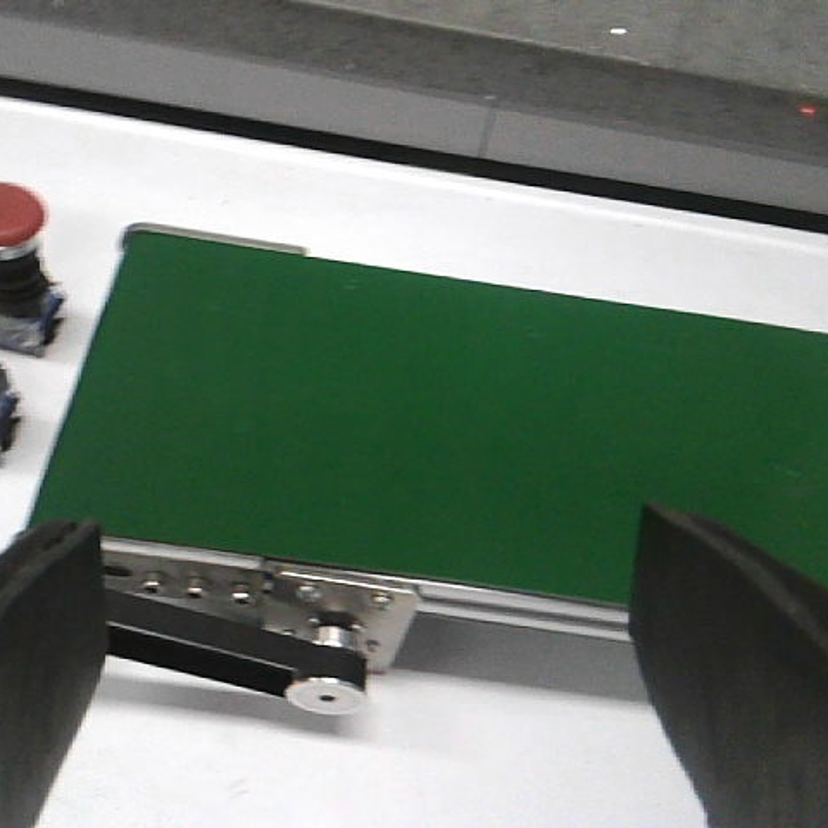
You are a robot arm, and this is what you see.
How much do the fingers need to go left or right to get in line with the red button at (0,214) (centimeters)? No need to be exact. Left by 15 cm.
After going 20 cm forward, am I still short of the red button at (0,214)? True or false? True.
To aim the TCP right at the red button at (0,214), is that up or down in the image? Up.
